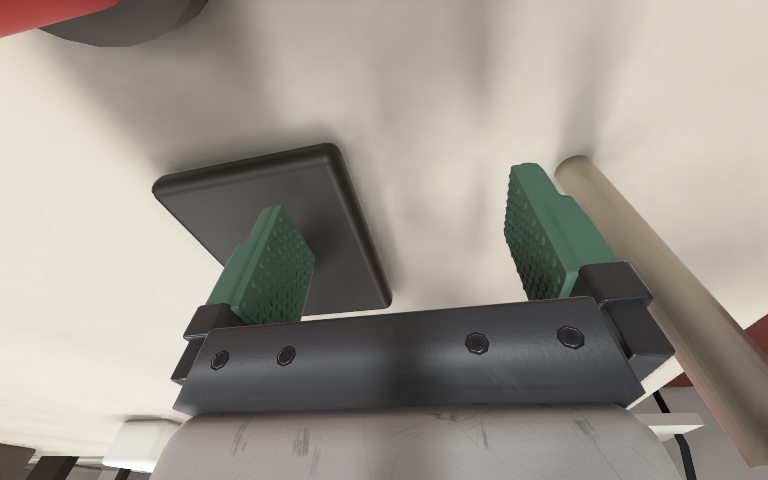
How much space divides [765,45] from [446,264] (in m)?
0.193

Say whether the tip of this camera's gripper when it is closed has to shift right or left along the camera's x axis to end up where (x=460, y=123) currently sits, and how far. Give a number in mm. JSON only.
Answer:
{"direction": "right", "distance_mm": 35}

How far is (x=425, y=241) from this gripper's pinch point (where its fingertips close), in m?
0.093

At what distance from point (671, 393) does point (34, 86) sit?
4.068 m

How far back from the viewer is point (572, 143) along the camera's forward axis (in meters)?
0.159

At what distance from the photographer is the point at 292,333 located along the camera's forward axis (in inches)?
2.79

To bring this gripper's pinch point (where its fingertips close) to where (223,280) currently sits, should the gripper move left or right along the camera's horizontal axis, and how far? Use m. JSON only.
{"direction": "left", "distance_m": 0.062}

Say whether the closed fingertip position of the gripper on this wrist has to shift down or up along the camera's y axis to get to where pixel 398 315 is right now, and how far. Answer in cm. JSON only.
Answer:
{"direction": "down", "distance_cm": 2.7}

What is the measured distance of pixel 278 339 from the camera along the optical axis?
0.070 m

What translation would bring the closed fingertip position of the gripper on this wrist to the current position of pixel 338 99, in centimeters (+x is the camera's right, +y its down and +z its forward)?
(-2.9, -6.2, 1.5)

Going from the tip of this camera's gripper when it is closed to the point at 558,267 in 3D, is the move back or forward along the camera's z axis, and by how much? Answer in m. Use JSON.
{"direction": "back", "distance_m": 0.053}

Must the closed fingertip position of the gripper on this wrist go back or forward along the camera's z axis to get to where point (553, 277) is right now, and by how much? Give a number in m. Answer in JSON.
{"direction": "back", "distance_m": 0.050}

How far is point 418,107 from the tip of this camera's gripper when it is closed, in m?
0.062

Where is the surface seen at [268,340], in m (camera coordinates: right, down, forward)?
(-0.029, 0.025, 0.071)

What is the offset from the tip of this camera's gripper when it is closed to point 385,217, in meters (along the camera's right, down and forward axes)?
(-0.005, -0.006, 0.072)

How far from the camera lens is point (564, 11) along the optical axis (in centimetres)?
11.8

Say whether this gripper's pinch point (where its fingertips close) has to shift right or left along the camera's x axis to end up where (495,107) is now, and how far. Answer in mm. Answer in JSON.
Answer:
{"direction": "right", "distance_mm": 51}

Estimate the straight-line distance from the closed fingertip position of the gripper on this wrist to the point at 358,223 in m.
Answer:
0.058

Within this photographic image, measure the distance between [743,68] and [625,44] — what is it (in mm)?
59

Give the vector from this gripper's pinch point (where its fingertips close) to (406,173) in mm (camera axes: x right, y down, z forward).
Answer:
(8, -31, 45)
